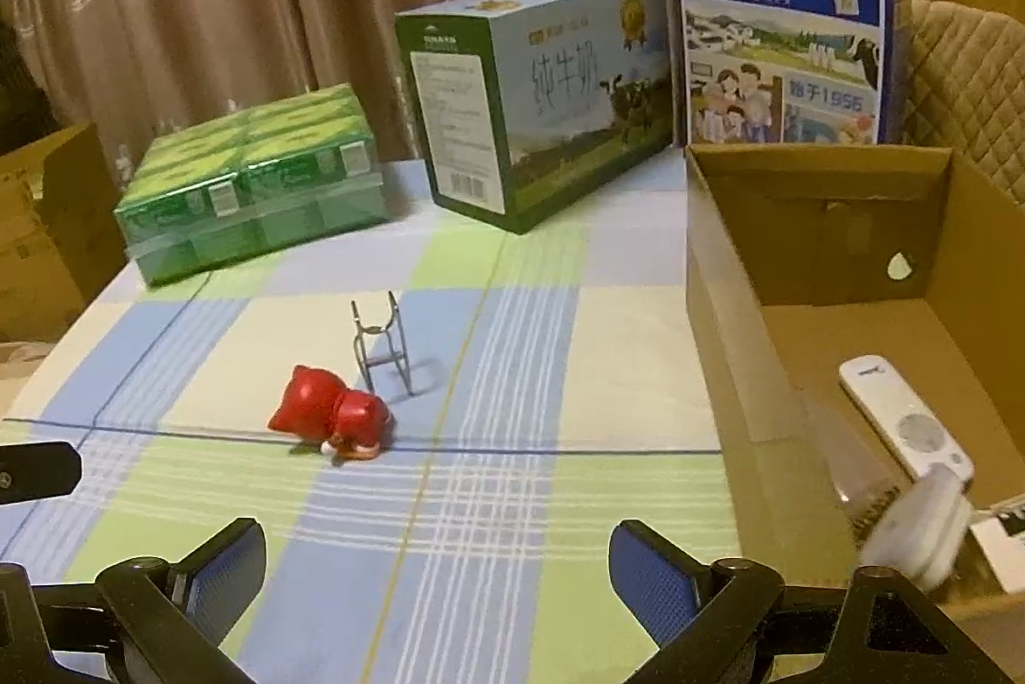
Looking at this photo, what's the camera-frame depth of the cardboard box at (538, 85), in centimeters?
Approximately 51.8 cm.
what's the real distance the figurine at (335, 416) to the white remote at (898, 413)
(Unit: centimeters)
Approximately 34.6 cm.
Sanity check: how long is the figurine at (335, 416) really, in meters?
Approximately 0.070 m.
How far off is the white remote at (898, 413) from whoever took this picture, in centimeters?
Approximately 32.0 cm.
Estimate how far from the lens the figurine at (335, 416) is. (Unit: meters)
Approximately 0.397 m.
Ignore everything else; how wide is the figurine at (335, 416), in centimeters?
Approximately 4.2 cm.
